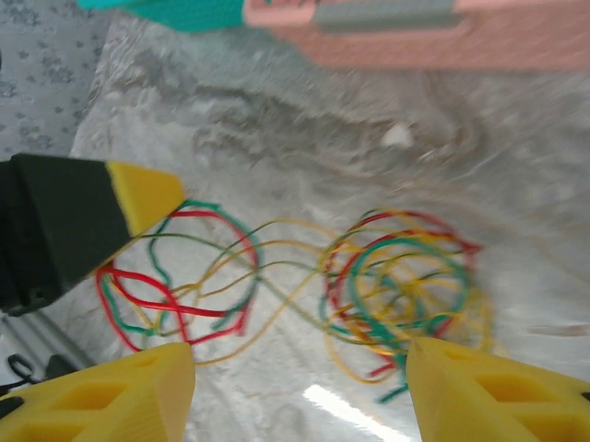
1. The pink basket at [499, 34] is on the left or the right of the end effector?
right
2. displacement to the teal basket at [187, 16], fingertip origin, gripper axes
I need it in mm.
left 106 millimetres, up 105 millimetres, forward 331 millimetres
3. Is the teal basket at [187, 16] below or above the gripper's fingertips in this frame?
above
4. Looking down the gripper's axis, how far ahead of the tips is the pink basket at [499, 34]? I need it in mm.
133 millimetres
